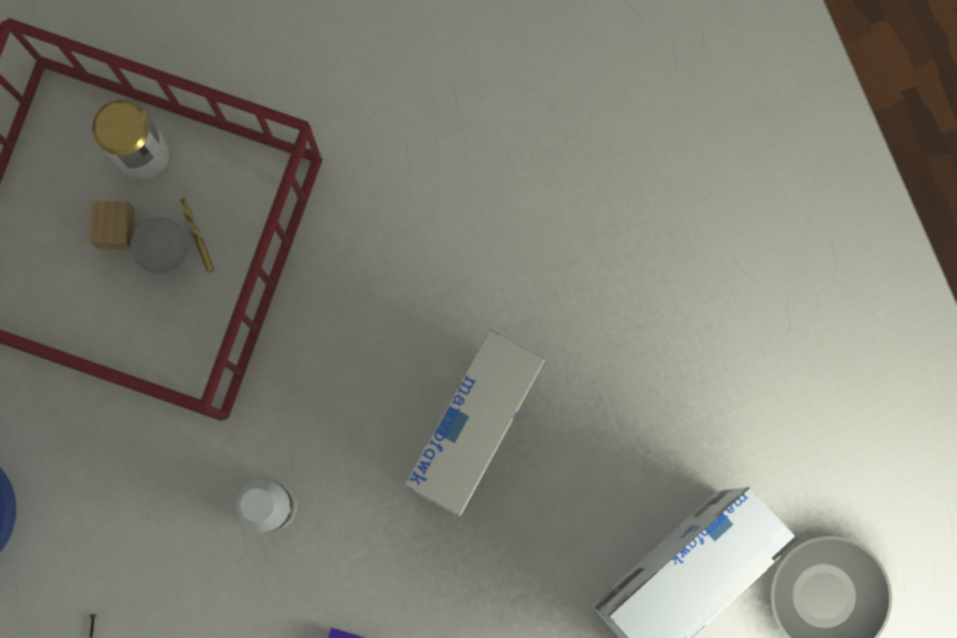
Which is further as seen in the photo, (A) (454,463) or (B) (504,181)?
(B) (504,181)

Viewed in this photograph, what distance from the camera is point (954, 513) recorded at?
6.126 ft

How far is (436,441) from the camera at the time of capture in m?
1.650

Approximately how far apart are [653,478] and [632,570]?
0.095m

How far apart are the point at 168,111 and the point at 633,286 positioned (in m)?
0.495

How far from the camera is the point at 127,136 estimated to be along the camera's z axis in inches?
69.31

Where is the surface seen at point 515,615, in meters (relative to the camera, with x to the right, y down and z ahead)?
(0.036, 0.289, 1.851)

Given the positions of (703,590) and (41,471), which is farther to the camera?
(41,471)

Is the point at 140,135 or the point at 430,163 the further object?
the point at 430,163

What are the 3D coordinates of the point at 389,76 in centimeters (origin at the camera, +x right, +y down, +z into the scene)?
(-9.0, -24.4, 190.7)

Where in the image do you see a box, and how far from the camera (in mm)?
(697, 568), 1650 mm

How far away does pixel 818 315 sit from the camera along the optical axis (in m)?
1.887

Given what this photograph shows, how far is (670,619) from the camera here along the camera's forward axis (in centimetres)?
164.5

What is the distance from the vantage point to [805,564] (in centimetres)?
185.2

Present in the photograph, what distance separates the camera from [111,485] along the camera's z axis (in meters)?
1.859

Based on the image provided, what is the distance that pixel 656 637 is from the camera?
164.3cm

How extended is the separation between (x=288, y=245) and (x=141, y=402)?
0.694 feet

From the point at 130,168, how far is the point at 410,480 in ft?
1.433
